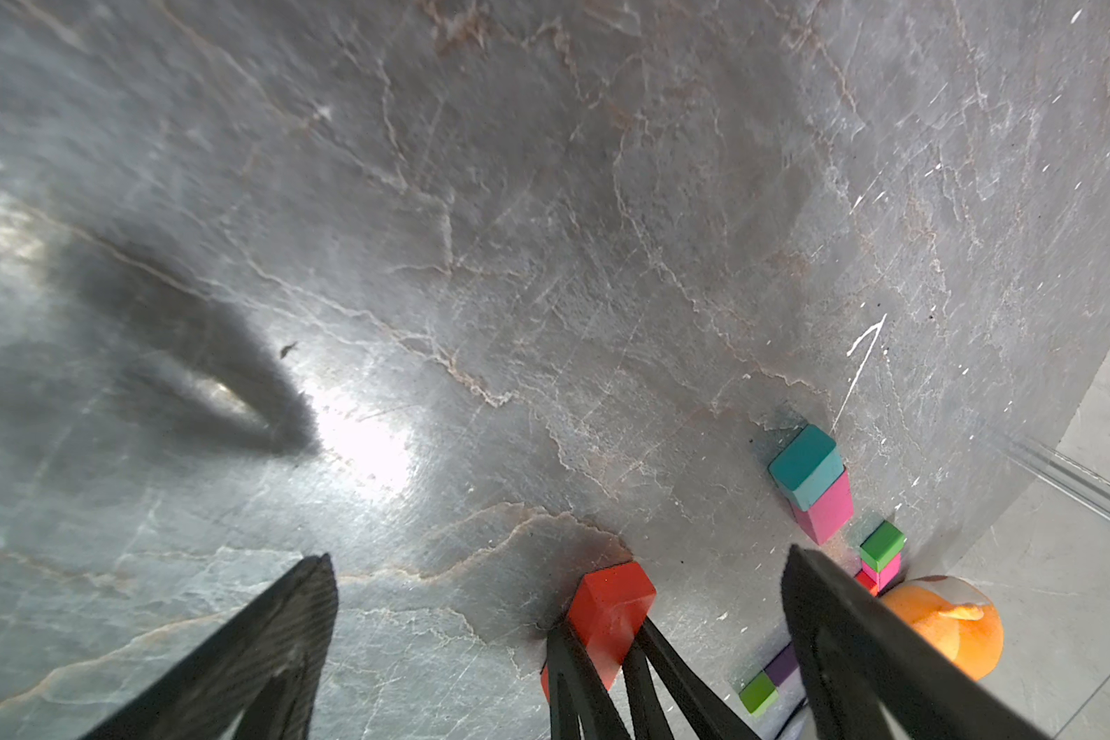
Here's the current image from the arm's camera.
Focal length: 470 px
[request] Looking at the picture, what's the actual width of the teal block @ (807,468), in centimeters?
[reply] 3.1
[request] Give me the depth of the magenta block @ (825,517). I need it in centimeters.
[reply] 24.8
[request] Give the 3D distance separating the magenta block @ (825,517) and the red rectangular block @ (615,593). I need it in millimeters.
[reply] 137
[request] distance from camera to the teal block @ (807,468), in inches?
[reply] 8.4
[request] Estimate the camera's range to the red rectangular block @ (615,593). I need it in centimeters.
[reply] 18.1
